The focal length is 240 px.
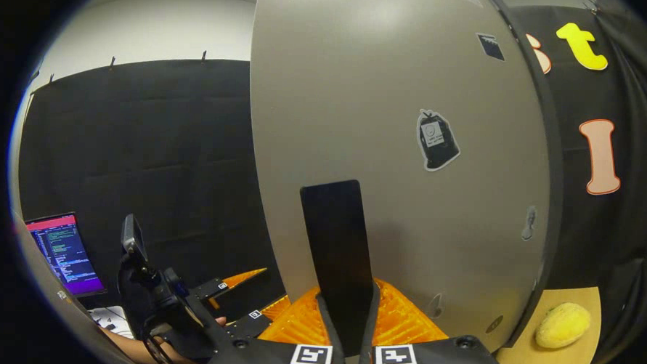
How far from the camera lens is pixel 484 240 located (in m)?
0.149

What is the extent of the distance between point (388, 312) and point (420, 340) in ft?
0.095

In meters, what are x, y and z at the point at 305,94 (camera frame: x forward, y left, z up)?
(0.137, 0.013, 0.063)

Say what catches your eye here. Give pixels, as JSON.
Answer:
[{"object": "lit screen", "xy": [62, 253]}]

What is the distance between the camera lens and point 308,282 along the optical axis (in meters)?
0.137

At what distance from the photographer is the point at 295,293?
135 millimetres

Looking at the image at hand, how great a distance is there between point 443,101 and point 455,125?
0.88 inches

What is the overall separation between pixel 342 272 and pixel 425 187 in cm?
8.4

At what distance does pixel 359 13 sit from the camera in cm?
13.7

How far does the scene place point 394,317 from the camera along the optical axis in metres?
0.093

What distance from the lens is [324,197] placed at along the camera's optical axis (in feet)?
0.399

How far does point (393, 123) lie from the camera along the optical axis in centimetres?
14.2

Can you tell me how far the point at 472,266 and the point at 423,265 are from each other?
51 mm

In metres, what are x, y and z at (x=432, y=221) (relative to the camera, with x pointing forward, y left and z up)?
(0.145, -0.075, -0.032)

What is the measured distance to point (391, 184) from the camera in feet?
0.470
